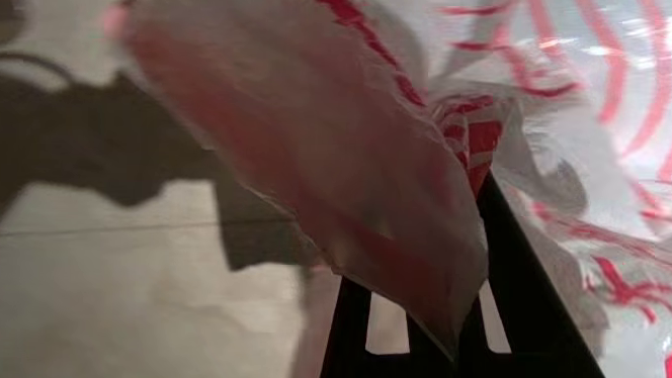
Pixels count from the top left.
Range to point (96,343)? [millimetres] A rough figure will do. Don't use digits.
six hundred twelve millimetres
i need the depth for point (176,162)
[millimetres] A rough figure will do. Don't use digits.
five hundred fifty-nine millimetres
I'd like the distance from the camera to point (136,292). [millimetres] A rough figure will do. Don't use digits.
five hundred ninety-six millimetres
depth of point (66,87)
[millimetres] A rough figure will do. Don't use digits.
five hundred forty millimetres
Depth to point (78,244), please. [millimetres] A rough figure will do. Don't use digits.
five hundred eighty-two millimetres
